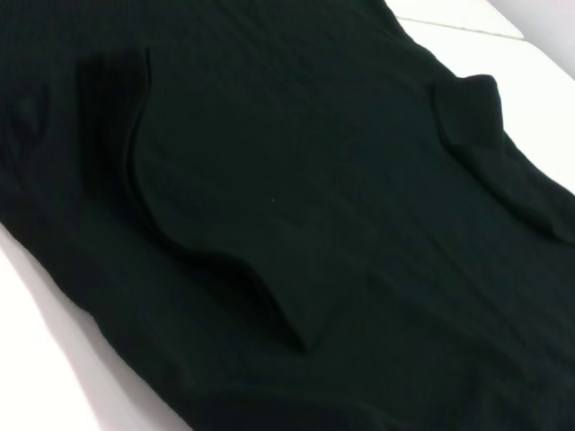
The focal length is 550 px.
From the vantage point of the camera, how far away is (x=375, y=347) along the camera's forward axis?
0.258m

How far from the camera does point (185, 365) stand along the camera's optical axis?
0.669 feet

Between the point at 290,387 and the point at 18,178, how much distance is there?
0.139 metres

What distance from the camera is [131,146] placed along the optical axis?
259 mm

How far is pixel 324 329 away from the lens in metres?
0.250

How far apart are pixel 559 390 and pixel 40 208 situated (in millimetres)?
279

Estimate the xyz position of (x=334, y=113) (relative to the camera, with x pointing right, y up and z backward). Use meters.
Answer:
(0.038, 0.075, -0.392)

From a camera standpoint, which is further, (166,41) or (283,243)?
(166,41)

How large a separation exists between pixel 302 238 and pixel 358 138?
0.127m

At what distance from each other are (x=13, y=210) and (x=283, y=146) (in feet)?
0.534

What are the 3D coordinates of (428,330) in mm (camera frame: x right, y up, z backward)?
(75, -58, -283)

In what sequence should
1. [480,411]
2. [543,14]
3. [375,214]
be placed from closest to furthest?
1. [480,411]
2. [375,214]
3. [543,14]

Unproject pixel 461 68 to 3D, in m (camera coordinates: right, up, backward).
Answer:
(0.197, 0.165, -0.607)

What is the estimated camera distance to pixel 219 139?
307mm

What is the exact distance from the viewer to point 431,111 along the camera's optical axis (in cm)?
46.9

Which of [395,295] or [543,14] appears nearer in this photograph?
[395,295]

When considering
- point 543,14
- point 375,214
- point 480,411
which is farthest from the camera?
point 543,14

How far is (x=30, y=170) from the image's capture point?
23.0 centimetres

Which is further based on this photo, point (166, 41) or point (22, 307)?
point (166, 41)

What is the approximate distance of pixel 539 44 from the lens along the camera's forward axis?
0.876 m

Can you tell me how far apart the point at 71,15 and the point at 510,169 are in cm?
33.7

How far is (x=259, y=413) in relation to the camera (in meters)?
0.205

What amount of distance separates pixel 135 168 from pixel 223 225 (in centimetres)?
4.8
